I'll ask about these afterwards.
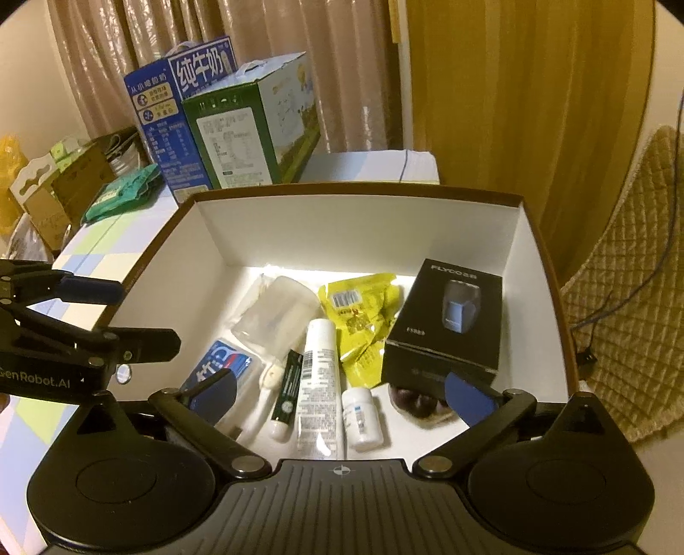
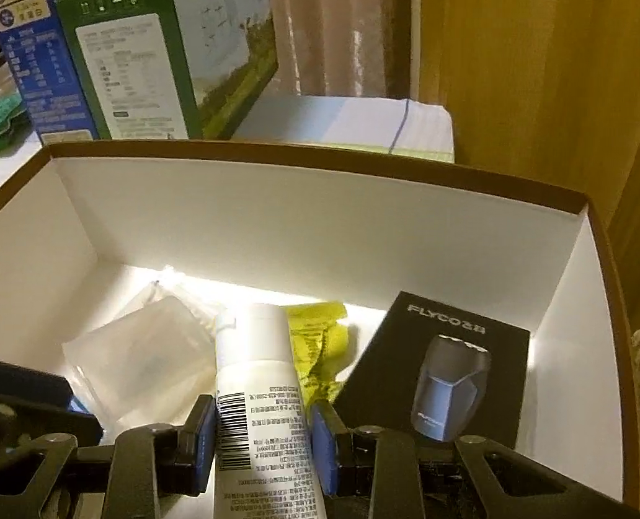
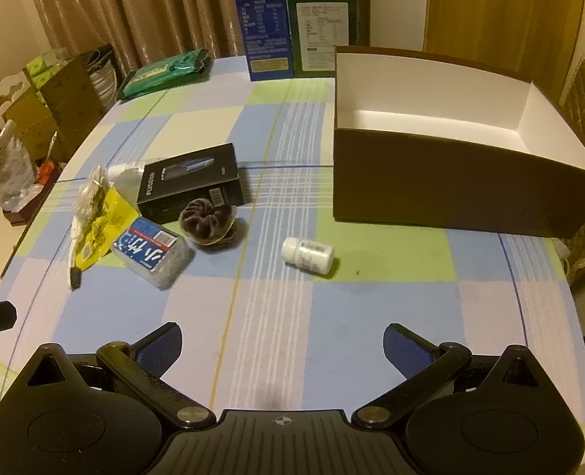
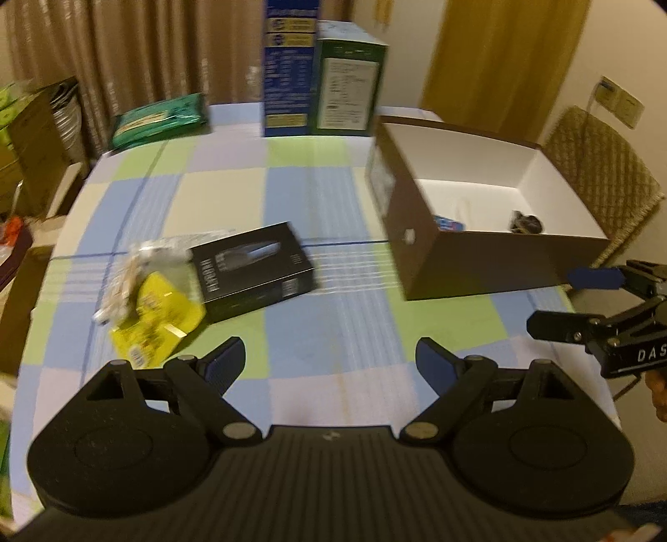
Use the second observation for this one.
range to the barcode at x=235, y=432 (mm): 115
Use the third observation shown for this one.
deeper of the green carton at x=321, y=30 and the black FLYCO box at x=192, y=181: green carton
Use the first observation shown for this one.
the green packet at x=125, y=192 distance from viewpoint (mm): 552
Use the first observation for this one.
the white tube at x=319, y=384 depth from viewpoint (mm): 258
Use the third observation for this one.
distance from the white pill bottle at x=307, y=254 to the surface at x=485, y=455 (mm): 259
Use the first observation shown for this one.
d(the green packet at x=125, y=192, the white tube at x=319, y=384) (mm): 611
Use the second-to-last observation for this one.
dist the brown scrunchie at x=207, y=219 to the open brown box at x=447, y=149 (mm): 244
